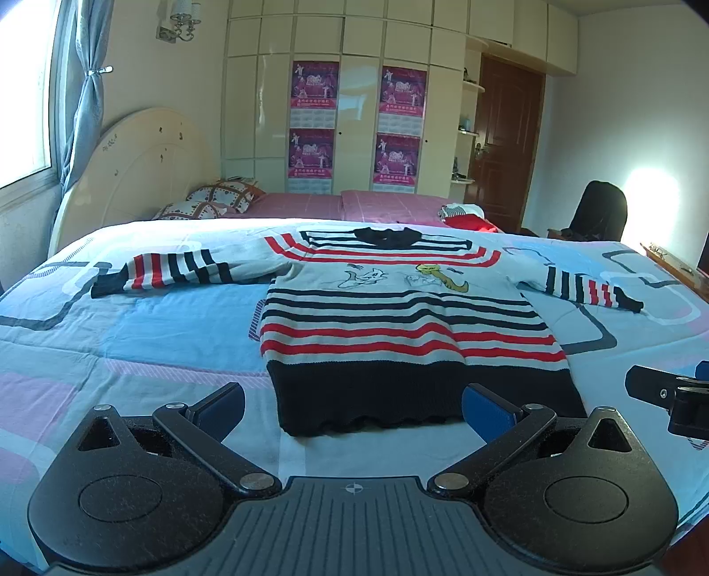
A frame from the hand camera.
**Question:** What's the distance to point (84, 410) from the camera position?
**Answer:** approximately 0.258m

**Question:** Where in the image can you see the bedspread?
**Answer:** (133, 337)

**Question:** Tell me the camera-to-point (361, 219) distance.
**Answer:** approximately 1.618m

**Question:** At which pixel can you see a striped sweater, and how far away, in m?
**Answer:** (399, 319), 0.445m

